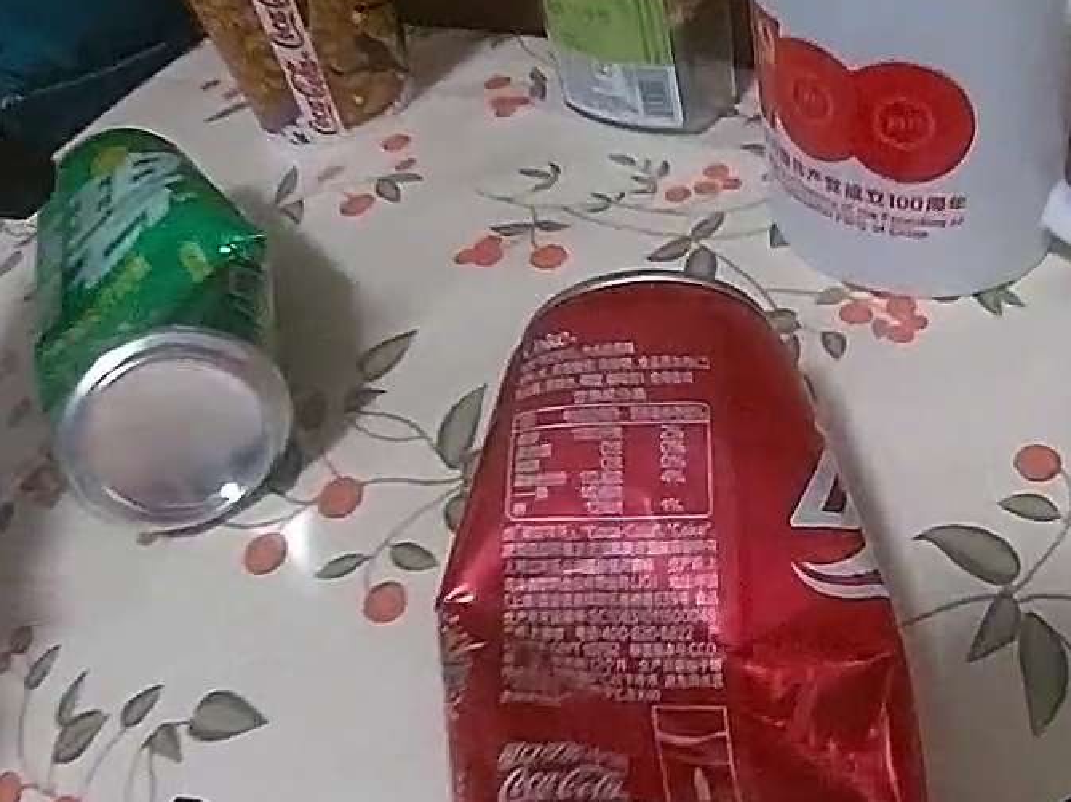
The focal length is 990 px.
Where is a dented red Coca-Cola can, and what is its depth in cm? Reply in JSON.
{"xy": [676, 708], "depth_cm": 14.8}
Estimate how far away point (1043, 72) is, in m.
0.20
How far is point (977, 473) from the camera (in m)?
0.22
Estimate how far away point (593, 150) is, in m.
0.31
